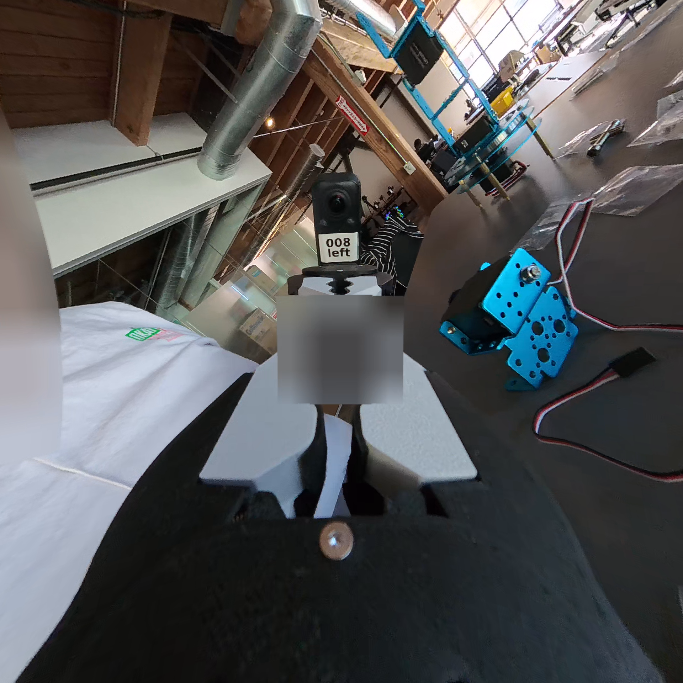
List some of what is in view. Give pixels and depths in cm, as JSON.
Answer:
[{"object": "blue-framed assembly", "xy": [491, 148], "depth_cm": 35.8}, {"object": "black plug", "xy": [636, 360], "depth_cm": 12.6}]

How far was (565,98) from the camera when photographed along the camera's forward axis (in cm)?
50.8

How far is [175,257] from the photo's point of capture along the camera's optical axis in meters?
4.04

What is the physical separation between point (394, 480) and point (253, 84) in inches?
136.55

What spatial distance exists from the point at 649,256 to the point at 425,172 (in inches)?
147.69

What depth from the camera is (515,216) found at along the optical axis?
33.3cm

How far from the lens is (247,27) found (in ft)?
7.44

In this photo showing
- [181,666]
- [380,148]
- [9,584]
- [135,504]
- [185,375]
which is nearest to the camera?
[181,666]

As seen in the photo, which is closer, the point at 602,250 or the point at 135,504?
the point at 135,504

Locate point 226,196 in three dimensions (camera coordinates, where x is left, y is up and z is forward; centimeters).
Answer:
(133.1, 167.3, 331.5)

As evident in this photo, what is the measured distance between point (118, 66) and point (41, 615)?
361.9 cm

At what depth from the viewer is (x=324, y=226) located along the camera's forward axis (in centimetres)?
27.3

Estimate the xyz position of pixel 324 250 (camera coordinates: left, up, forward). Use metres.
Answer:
(0.017, 0.092, 0.290)

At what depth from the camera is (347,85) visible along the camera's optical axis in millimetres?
3021

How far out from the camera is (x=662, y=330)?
129mm

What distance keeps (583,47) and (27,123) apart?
6.11 meters

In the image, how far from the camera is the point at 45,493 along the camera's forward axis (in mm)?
154

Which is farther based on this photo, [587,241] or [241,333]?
[241,333]
